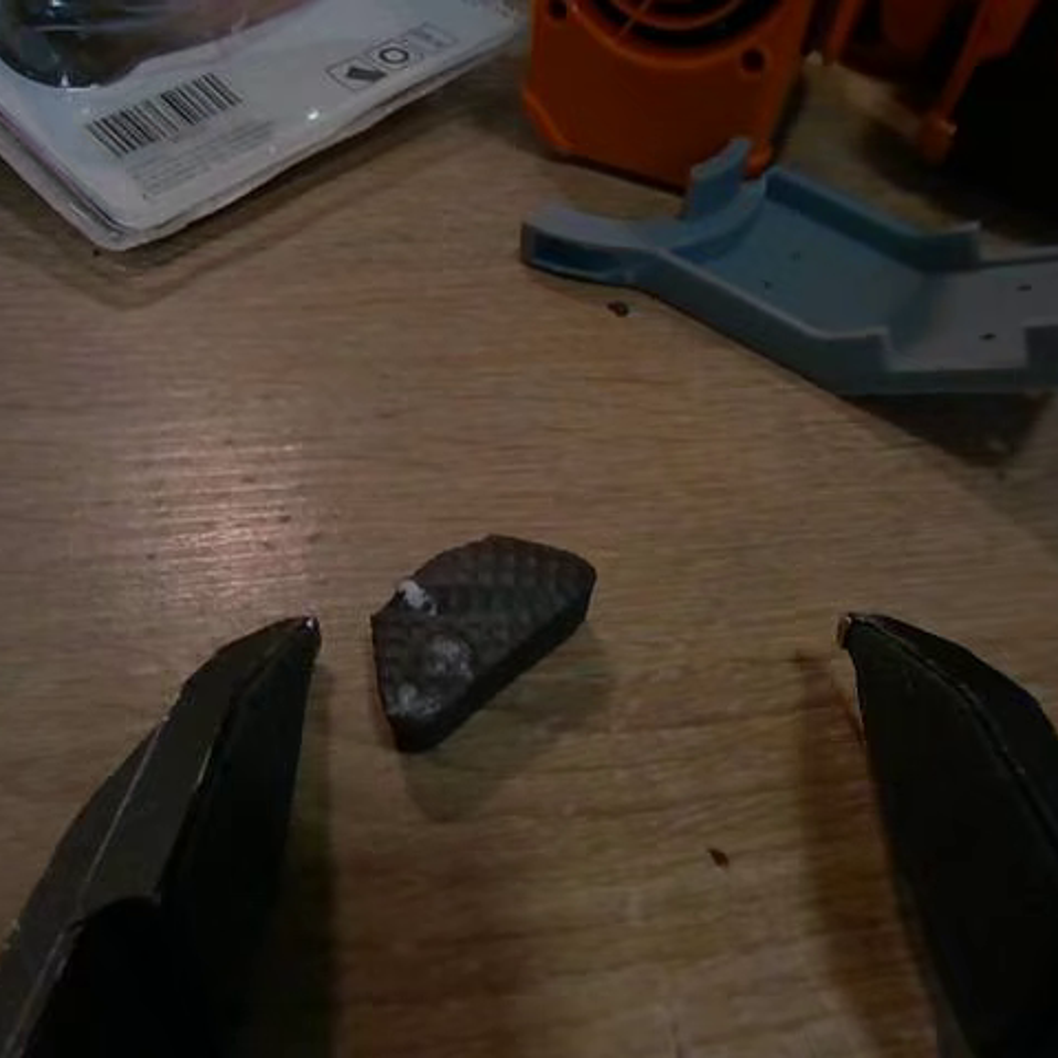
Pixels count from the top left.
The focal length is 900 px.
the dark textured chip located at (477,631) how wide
about 1.7cm
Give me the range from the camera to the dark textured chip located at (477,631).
about 10.2cm
